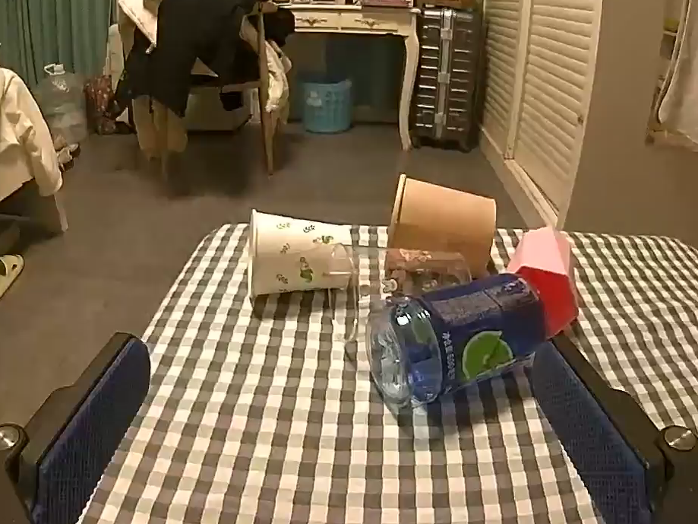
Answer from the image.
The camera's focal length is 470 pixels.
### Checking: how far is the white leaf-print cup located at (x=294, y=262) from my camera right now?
363 mm.

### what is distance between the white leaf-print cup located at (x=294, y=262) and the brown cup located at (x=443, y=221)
126 mm.

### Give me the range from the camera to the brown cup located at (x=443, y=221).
380 mm.

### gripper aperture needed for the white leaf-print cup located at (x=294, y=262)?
57 mm.

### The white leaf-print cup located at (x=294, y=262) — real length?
81 mm.

